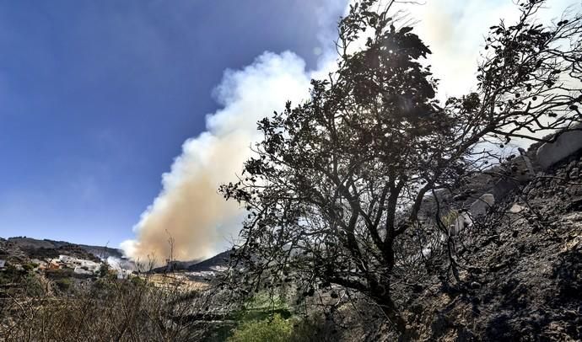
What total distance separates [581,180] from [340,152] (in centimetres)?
347

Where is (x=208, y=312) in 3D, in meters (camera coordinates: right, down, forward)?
(-2.33, 4.02, 9.51)

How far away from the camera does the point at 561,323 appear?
317cm

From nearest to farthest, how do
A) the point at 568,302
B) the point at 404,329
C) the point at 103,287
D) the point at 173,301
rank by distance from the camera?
1. the point at 568,302
2. the point at 404,329
3. the point at 173,301
4. the point at 103,287

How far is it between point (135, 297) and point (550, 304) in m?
6.09

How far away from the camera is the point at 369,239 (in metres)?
6.67

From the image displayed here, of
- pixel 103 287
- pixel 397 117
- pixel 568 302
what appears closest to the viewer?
pixel 568 302

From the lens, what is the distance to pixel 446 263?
590 centimetres

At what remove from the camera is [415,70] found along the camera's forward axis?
13.9 ft

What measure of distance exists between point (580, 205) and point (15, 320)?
929cm

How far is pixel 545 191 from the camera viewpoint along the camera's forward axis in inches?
230

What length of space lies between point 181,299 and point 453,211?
6539 millimetres

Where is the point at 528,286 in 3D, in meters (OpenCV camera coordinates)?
(2.72, 1.33, 3.84)

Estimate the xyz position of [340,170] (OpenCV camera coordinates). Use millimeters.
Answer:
(907, -8, 6172)

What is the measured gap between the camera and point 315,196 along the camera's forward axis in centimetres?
567

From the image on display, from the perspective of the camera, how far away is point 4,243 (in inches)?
1684

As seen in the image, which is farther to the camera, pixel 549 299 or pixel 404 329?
pixel 404 329

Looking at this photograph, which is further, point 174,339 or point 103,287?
point 103,287

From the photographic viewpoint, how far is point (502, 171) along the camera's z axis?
187 inches

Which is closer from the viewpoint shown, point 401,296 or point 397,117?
point 397,117

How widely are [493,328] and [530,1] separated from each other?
3992 mm

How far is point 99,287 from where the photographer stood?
32.8ft

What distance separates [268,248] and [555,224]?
4.05 metres
